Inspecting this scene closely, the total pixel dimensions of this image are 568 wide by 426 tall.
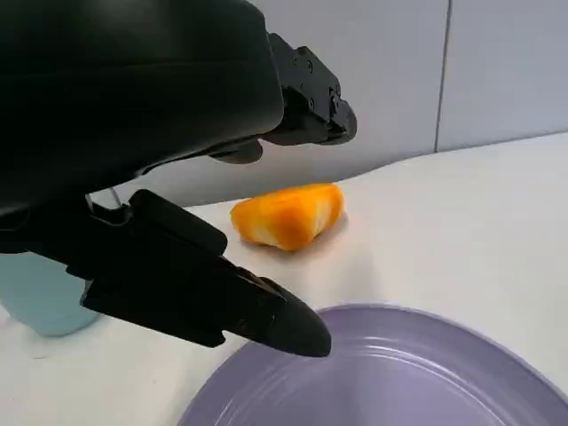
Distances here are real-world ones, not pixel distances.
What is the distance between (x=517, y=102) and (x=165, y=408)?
1.480ft

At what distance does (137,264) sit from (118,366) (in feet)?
0.69

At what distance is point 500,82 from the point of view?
0.38 meters

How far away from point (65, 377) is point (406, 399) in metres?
0.23

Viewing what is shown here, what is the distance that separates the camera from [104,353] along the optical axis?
261 mm

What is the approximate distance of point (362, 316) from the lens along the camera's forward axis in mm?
223

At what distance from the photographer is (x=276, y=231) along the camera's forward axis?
0.948 feet

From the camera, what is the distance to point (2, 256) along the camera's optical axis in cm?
23.0

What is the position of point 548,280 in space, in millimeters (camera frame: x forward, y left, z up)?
(246, -184, -48)

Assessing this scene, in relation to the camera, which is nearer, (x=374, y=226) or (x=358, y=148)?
(x=374, y=226)

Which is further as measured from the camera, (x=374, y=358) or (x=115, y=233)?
(x=374, y=358)

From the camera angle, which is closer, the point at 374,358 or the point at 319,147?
the point at 374,358

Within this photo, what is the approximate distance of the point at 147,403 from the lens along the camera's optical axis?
222 mm

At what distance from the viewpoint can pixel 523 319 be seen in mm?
225

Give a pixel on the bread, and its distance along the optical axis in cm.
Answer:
[288, 214], 28.5 cm

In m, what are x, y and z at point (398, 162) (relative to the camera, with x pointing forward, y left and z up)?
(0.423, -0.133, 0.063)

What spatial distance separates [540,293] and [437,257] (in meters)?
0.07

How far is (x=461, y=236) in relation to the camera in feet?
0.98
